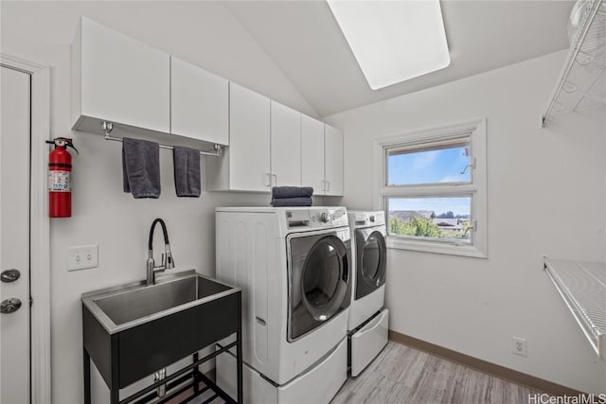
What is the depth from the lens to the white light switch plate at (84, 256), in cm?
146.7
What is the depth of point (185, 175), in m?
1.620
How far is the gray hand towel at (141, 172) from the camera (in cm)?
139.9
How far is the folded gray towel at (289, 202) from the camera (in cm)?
178.2
